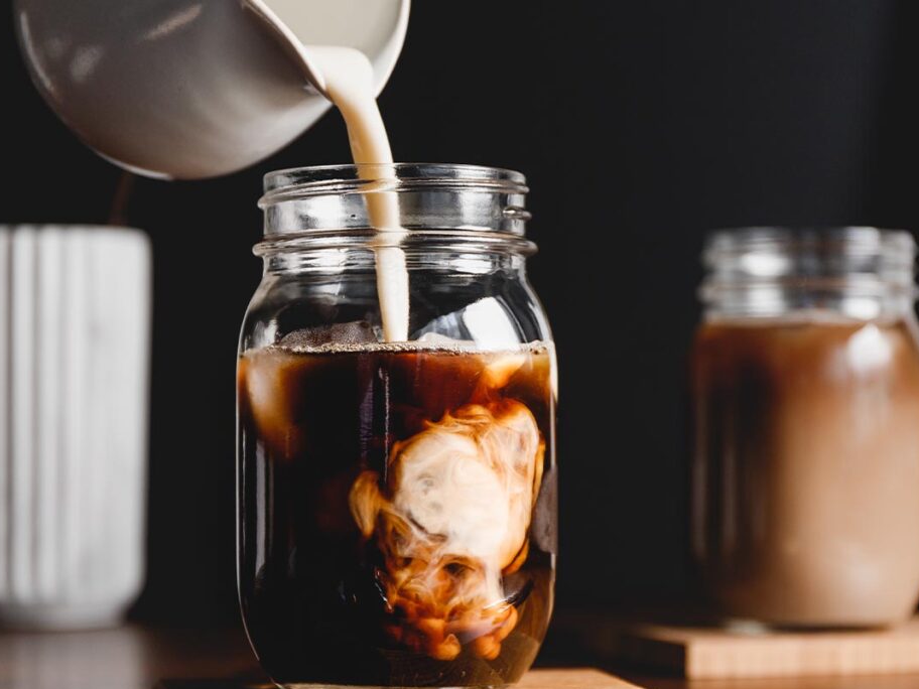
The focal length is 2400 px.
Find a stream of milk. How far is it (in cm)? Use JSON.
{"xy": [380, 155], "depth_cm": 63.9}
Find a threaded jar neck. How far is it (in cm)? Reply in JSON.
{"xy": [418, 208], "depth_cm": 62.0}
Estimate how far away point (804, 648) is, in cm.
75.4
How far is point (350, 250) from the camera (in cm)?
62.6
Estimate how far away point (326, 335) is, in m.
0.615
